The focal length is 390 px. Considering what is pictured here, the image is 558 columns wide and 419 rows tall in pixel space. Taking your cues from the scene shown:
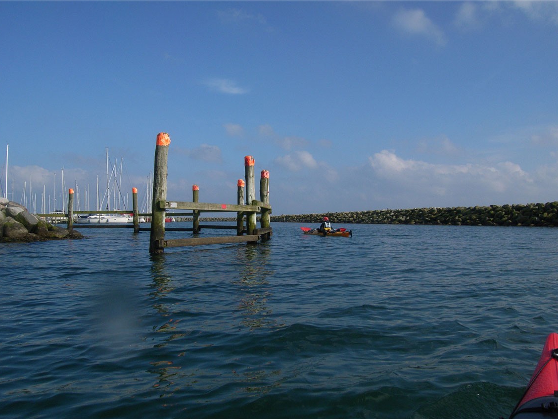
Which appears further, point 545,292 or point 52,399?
point 545,292

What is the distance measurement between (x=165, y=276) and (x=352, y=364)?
20.0 feet

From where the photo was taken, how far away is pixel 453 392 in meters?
3.47

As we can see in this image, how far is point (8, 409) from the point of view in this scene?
3163mm

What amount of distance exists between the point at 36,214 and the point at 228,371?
24.8m

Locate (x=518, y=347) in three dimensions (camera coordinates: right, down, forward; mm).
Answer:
(2825, 1627, 4583)

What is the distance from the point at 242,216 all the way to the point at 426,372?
15.8 m

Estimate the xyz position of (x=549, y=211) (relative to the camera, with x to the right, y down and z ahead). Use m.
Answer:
(25.47, 0.19, 36.74)

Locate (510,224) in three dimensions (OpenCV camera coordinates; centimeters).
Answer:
(2283, 151, 3844)

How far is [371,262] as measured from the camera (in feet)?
40.4

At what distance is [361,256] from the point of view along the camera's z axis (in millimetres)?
14086

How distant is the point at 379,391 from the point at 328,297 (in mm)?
3715

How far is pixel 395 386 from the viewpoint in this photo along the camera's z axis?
11.6 feet

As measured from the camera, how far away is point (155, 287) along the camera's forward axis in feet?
26.0

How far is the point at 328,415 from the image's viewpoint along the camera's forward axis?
308 centimetres

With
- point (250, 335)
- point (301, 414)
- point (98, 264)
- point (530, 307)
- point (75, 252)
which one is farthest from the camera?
point (75, 252)

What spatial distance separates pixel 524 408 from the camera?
9.12ft

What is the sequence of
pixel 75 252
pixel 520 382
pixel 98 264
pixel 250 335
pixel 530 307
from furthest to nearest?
pixel 75 252
pixel 98 264
pixel 530 307
pixel 250 335
pixel 520 382

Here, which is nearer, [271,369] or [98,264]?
[271,369]

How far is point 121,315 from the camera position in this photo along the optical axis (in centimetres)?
584

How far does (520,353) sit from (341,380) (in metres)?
2.25

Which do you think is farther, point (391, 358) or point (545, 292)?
point (545, 292)

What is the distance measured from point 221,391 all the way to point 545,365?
2.78 meters
